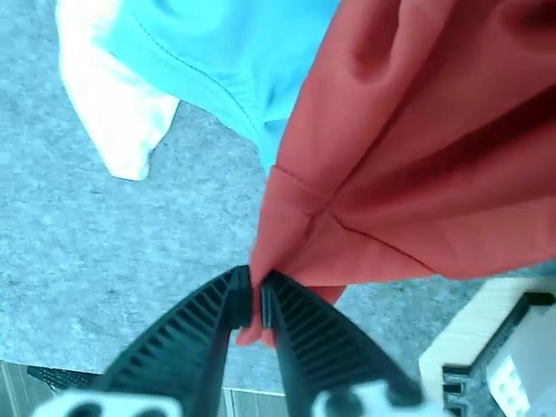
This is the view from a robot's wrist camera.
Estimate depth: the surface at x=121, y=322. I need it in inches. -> 13 in
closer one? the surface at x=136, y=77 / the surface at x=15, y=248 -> the surface at x=136, y=77
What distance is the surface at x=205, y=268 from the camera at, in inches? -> 11 in
